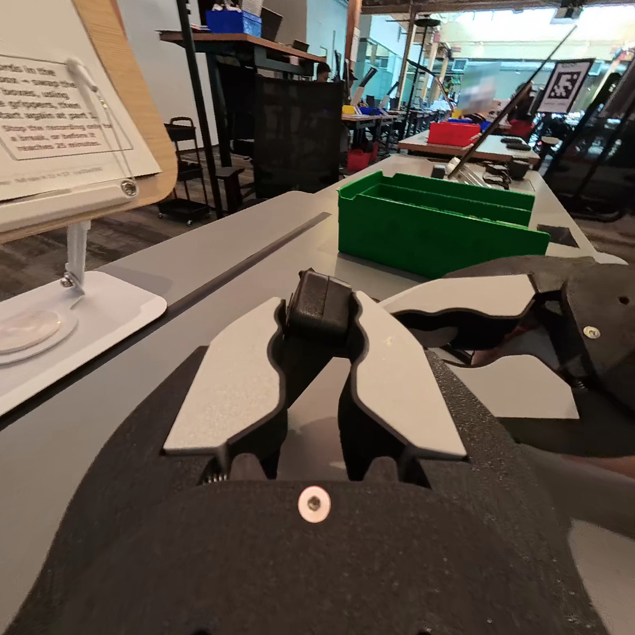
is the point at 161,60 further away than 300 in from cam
No

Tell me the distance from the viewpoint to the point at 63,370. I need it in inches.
9.4 in

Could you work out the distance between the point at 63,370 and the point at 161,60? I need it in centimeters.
562.9 cm

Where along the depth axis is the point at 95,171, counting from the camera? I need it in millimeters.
212 mm

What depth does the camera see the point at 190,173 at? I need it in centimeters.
208.0 cm

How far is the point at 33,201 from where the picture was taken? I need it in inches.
6.8 in

